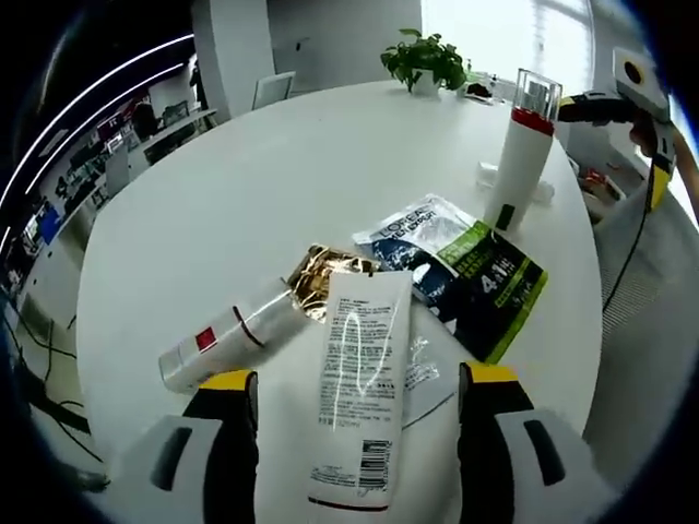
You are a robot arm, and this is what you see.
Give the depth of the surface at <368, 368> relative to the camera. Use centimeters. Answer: 11.3
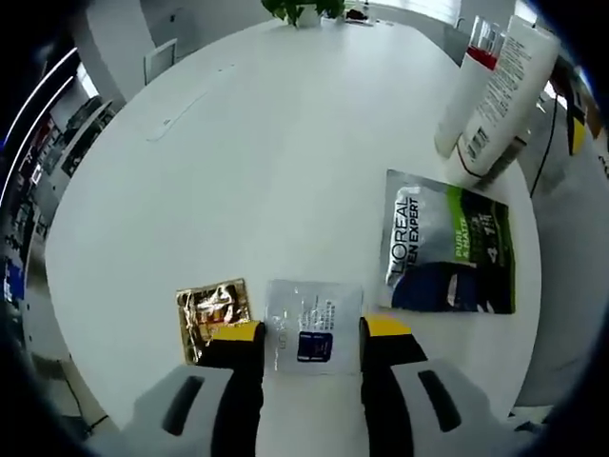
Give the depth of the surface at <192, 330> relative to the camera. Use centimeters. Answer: 12.3
